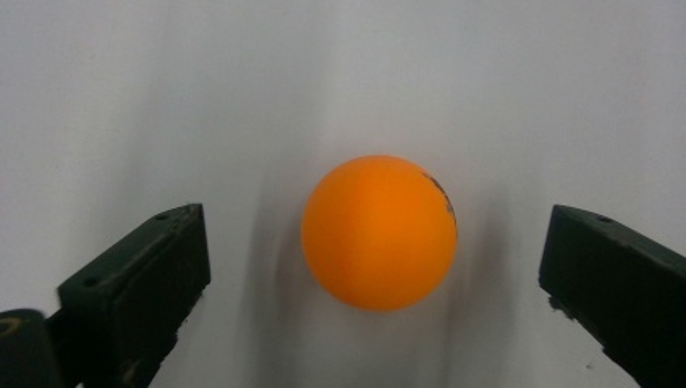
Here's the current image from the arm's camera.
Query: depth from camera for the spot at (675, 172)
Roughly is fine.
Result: 4 in
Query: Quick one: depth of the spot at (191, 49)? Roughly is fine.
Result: 5 in
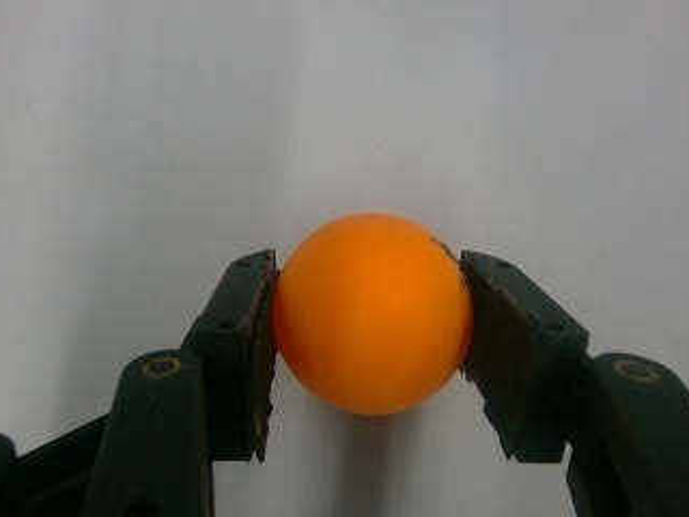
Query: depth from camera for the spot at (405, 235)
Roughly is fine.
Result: 3 in
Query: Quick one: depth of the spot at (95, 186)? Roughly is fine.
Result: 6 in
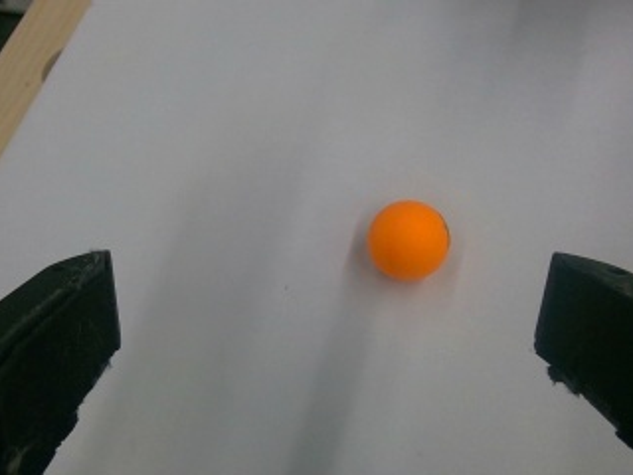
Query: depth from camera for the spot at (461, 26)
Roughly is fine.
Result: 12 in
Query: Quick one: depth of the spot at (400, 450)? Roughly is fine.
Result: 8 in
